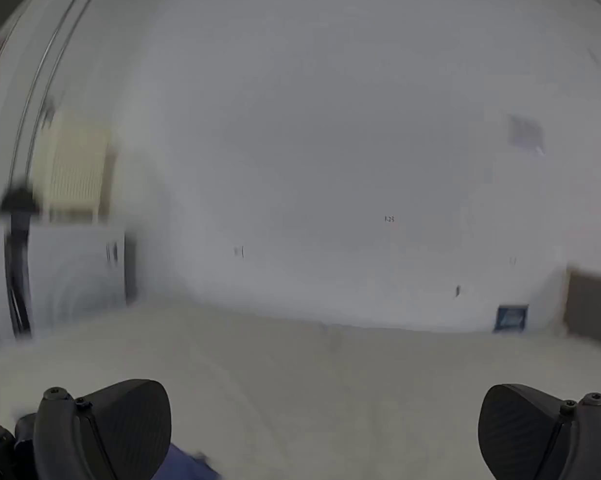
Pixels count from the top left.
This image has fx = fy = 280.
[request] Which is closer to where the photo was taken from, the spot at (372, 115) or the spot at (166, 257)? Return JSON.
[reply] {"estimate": "spot at (372, 115)"}
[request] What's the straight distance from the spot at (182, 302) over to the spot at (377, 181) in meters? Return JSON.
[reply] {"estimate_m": 1.011}
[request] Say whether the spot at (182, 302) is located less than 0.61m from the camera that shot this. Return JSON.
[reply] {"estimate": false}
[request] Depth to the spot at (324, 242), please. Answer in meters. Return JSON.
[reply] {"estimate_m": 1.159}
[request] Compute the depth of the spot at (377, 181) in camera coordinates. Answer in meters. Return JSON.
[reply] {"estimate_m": 1.116}
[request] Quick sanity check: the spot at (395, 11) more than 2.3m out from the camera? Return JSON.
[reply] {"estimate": false}
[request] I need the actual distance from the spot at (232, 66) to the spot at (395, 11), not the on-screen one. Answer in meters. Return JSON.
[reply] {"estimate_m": 0.898}
